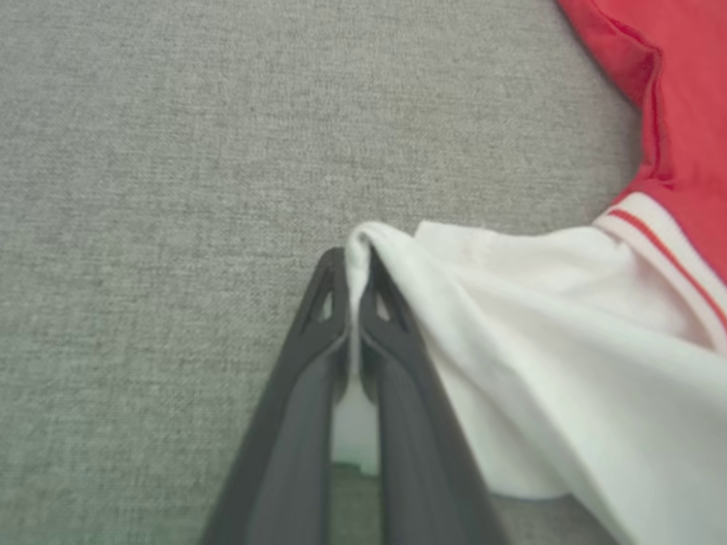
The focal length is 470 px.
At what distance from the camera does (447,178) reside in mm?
127

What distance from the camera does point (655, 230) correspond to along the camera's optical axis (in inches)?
4.33

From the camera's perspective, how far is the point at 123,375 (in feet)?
0.306

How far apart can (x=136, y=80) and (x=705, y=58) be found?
0.197 metres

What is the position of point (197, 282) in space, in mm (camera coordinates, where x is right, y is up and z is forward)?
(-37, -2, 104)

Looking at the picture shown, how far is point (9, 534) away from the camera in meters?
0.080

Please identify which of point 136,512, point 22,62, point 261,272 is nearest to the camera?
point 136,512

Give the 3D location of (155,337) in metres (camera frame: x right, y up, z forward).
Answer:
(-0.044, -0.014, 0.097)

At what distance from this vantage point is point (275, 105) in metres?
0.131

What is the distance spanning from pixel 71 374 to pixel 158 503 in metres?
0.031

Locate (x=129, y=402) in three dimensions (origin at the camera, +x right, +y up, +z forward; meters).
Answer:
(-0.046, -0.026, 0.092)

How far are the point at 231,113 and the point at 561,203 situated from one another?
0.095 metres

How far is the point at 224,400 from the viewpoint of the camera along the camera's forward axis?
0.094 meters

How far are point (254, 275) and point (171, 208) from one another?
0.028 metres

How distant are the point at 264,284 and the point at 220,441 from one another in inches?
1.33

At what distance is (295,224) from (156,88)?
62 millimetres

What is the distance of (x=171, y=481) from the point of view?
0.087 m

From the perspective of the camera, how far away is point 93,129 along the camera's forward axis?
0.119 metres

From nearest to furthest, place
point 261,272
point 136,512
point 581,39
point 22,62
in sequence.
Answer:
point 136,512
point 261,272
point 22,62
point 581,39

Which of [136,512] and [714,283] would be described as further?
[714,283]

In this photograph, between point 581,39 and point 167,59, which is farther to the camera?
point 581,39

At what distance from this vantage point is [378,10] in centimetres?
16.0

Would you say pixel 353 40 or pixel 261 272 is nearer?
pixel 261 272
